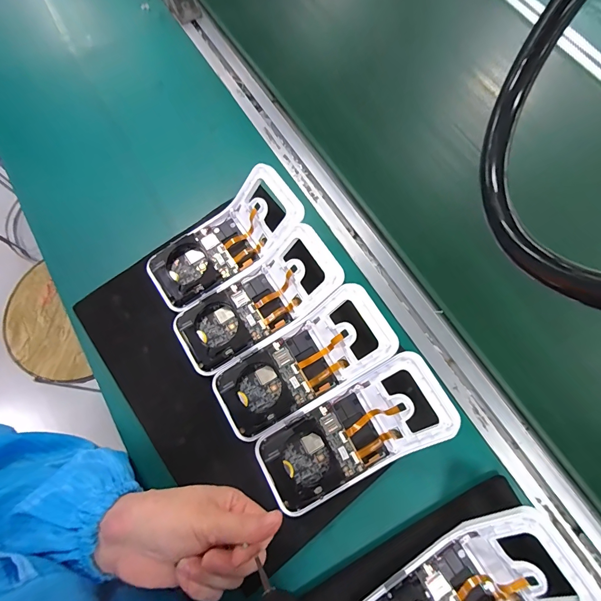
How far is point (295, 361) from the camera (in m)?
0.287
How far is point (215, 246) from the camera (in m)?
0.350
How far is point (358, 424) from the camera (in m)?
0.269
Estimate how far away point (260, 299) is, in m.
0.330
